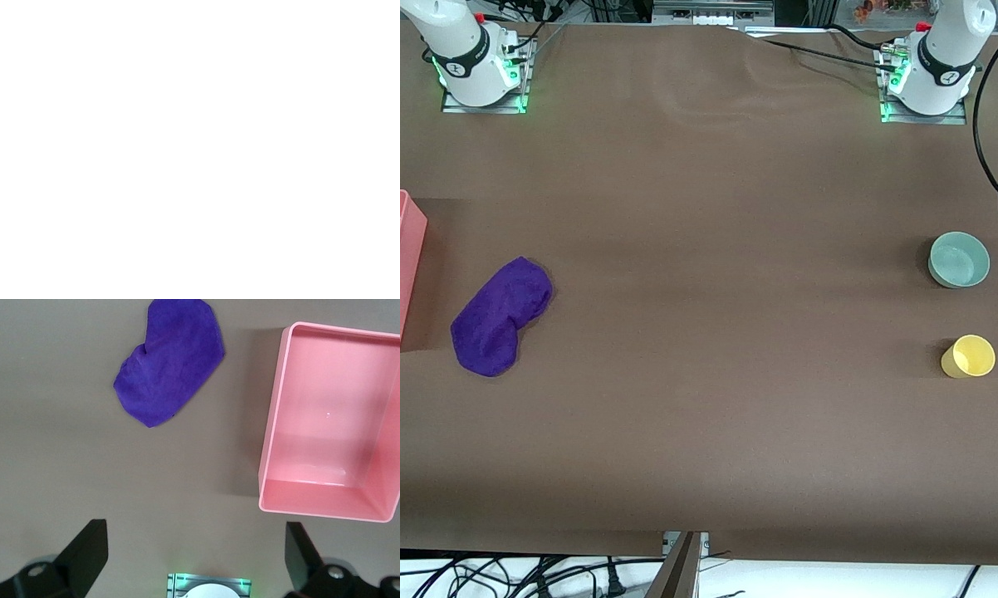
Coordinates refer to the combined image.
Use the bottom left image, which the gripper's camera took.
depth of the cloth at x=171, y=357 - 53.3 centimeters
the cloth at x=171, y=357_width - 13.5 centimeters
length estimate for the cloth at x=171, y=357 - 24.9 centimeters
